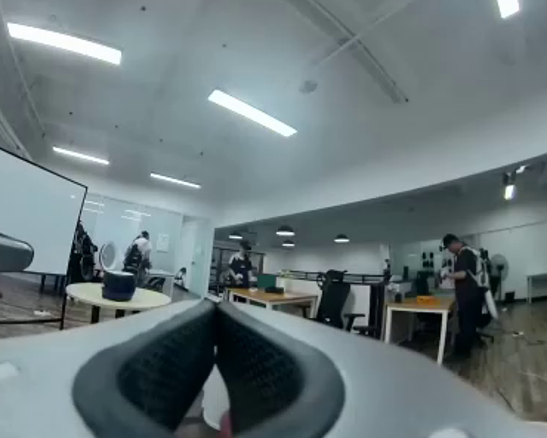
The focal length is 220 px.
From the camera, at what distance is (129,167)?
16.552 feet

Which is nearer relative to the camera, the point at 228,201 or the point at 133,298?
the point at 133,298

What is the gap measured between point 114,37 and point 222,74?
1590 millimetres

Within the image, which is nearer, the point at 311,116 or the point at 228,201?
the point at 311,116

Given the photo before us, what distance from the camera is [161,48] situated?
2161 mm

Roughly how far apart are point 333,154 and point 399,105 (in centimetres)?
133.8

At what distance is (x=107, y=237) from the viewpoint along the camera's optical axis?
469.3 centimetres

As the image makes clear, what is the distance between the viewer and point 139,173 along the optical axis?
5.23 metres

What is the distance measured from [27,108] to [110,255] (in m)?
4.60

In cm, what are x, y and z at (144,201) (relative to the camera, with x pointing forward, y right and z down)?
(533.1, -344.1, -40.9)

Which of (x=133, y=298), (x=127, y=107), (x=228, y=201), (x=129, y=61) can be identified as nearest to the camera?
(x=133, y=298)

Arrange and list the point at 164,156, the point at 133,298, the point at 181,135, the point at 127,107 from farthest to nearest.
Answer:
the point at 164,156
the point at 181,135
the point at 127,107
the point at 133,298

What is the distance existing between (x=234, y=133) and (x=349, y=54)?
2.75 metres

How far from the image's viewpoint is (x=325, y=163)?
4.00m

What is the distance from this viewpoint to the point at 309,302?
11.534 feet

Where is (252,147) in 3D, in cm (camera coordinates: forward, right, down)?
(494.9, -45.1, -163.2)

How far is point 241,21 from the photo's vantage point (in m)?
1.95

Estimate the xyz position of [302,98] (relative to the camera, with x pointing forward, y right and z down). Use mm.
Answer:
(3301, 521, -1873)

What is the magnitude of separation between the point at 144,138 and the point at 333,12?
4474 mm

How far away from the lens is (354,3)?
167.3cm

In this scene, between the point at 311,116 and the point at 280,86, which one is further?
the point at 311,116

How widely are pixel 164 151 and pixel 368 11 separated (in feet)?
16.74

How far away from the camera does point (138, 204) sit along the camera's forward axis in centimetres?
523.4
